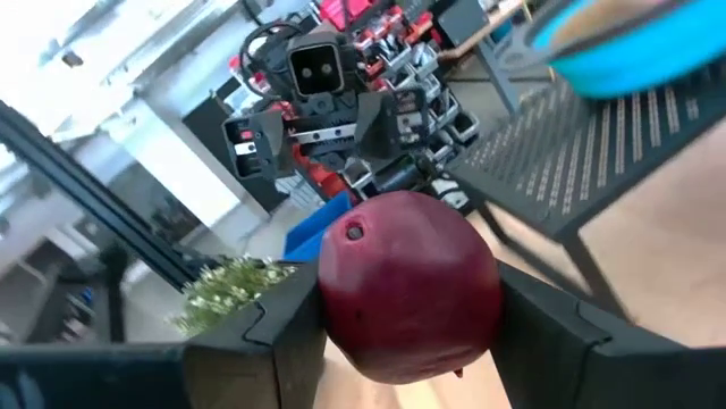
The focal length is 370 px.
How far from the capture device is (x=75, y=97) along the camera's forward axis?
13.652 ft

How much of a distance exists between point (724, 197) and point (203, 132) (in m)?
5.038

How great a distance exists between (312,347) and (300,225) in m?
2.517

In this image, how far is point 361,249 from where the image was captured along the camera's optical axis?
8.2cm

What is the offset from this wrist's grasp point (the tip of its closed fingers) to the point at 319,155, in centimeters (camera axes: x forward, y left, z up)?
(24.1, 5.3, 6.8)

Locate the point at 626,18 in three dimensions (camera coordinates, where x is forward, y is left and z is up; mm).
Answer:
(259, -187, 134)

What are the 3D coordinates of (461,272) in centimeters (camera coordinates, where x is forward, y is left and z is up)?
(7.9, -2.1, -1.4)

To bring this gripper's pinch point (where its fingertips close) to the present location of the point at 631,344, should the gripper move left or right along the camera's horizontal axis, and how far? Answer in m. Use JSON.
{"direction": "right", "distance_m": 0.031}

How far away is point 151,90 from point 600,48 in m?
5.202

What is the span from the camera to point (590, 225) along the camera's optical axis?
1.393ft

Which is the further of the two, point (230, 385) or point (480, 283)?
point (480, 283)

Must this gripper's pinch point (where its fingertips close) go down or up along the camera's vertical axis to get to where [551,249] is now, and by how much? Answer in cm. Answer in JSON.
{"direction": "down", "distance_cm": 3.2}

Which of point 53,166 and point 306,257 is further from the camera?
point 306,257

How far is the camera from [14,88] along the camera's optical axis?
12.022 ft

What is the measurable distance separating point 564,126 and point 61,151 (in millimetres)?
599

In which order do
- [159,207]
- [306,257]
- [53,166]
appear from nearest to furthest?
[53,166]
[306,257]
[159,207]

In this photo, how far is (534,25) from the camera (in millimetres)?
389

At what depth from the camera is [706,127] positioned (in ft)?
0.838

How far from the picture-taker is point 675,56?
0.902 feet

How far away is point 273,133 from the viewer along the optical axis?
29.6 cm

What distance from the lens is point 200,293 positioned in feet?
1.461

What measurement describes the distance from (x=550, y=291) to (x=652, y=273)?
0.348m

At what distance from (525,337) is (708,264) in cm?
35.5

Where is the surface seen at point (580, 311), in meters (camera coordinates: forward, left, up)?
(0.068, -0.040, -0.020)

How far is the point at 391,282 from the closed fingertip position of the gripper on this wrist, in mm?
31

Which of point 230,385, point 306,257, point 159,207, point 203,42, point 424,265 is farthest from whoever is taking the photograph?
point 159,207

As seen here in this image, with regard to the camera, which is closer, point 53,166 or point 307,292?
point 307,292
